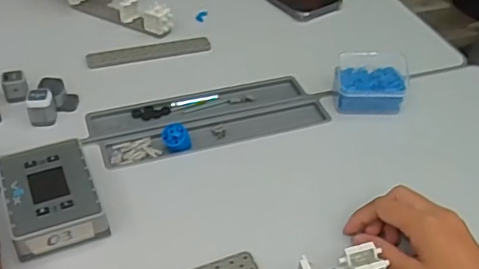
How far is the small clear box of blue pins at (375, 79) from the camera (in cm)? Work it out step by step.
Endpoints: (333, 83), (407, 83)
Actual span ≈ 8.2 cm
Apparent span = 407 − 333 = 74 px
Focal length ≈ 540 px
Depth = focal length × actual span ÷ apparent span = 540 × 8.2 ÷ 74 = 59.8 cm
